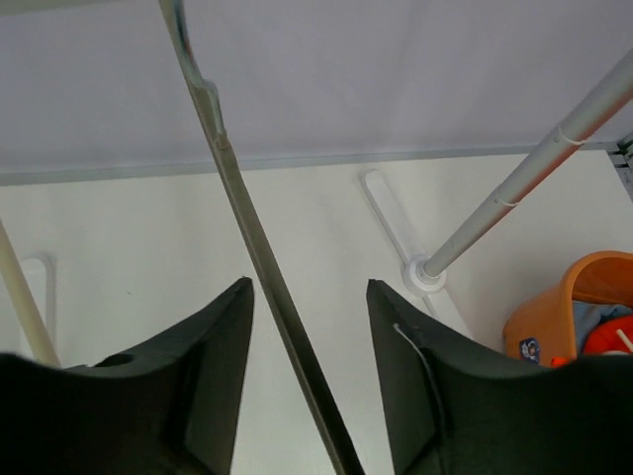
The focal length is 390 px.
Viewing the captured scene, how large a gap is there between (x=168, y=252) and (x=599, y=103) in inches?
20.31

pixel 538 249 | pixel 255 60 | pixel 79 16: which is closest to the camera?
pixel 79 16

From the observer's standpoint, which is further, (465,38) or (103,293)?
(103,293)

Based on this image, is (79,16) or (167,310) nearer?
(79,16)

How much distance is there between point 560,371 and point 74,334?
585 millimetres

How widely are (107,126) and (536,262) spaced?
671 mm

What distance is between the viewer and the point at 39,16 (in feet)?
1.249

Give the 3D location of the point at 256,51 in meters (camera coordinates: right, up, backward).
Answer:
(-0.072, 0.223, -0.452)

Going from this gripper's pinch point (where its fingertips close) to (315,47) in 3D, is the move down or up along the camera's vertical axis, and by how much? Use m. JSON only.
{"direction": "up", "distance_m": 0.249}

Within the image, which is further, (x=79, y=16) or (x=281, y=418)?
(x=281, y=418)

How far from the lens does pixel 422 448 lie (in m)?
0.077

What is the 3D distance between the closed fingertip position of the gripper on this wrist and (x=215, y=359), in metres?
0.064

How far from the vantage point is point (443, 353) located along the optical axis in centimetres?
7.9

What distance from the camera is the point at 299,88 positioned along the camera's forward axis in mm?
513

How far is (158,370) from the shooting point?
0.208 feet

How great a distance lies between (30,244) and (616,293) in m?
0.809

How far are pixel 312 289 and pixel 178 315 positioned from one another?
0.612ft

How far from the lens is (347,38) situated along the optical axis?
1.476ft

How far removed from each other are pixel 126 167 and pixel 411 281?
47.8cm

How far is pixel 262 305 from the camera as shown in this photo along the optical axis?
0.539m

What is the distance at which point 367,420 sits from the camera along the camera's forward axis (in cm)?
49.2

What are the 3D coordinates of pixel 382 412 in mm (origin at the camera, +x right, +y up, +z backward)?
(83, -221, -497)

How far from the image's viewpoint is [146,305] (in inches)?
20.64

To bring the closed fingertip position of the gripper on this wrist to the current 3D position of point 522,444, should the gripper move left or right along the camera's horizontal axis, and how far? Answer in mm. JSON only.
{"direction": "right", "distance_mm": 27}

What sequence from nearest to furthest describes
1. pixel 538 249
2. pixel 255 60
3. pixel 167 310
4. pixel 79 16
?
pixel 79 16, pixel 255 60, pixel 167 310, pixel 538 249

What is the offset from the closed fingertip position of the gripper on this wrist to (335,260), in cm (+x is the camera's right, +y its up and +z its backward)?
(2.8, -1.0, -42.6)

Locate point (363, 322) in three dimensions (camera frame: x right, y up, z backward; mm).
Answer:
(64, -114, -542)
